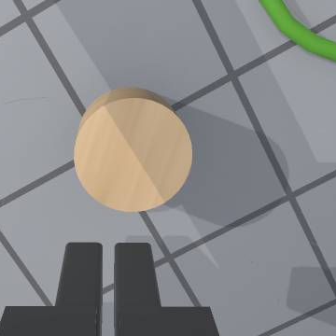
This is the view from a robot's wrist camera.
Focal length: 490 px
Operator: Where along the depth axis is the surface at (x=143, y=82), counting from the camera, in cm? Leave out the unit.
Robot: 18.6
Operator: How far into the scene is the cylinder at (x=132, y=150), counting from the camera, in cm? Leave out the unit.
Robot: 16.7
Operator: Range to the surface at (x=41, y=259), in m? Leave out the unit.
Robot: 0.202
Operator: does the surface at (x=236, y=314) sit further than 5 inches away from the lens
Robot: Yep.
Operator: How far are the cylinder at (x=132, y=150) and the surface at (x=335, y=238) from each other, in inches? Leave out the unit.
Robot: 4.0
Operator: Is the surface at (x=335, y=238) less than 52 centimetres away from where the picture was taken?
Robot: Yep.
